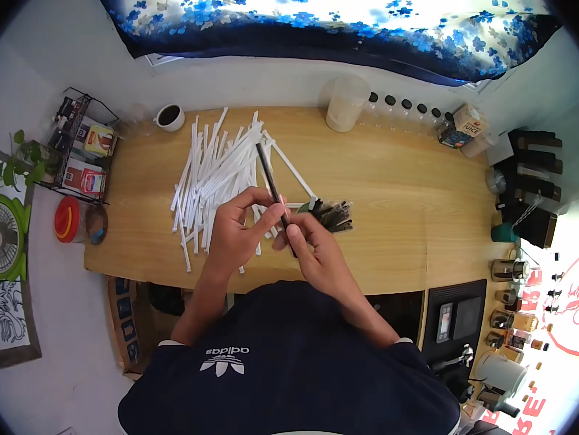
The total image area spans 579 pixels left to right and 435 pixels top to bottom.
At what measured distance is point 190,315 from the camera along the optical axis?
31.8 cm

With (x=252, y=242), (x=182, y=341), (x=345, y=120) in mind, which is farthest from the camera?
(x=345, y=120)

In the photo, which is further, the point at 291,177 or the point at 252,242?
the point at 291,177

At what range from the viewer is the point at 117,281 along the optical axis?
66.9cm

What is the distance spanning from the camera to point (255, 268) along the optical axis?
0.536 meters

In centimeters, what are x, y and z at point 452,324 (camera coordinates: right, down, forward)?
(51.3, 32.5, 49.4)

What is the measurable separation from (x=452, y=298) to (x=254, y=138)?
29.83 inches

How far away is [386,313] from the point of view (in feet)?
3.992

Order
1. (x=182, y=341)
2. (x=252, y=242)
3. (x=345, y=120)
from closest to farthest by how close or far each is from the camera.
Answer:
(x=252, y=242)
(x=182, y=341)
(x=345, y=120)

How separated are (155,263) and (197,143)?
37.7 cm

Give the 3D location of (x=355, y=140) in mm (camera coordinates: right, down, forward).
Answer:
(197, -230, 619)

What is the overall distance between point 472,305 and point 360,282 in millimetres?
436

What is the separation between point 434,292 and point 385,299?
760mm

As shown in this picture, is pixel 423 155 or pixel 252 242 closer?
pixel 252 242

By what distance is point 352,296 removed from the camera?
0.304m

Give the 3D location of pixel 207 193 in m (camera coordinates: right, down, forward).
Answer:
(-0.217, -0.064, 0.562)

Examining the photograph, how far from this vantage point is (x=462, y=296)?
1.693 feet

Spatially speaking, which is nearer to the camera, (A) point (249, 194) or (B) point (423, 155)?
(A) point (249, 194)

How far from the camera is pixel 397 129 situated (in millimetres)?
630

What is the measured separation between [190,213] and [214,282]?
1.083 ft

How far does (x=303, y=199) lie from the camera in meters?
0.585

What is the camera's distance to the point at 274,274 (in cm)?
50.5

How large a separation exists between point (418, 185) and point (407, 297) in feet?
3.186
